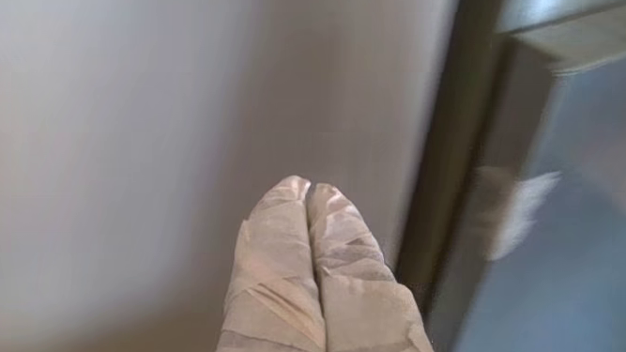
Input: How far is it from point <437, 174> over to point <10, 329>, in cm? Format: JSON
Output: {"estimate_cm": 40.3}
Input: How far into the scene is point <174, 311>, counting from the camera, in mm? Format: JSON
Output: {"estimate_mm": 511}
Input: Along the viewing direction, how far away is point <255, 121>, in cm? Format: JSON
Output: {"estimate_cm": 44.1}
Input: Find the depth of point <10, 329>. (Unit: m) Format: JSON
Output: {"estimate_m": 0.423}
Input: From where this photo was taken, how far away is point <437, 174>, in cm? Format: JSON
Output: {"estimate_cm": 60.8}
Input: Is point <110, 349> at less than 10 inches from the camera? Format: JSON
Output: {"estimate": false}
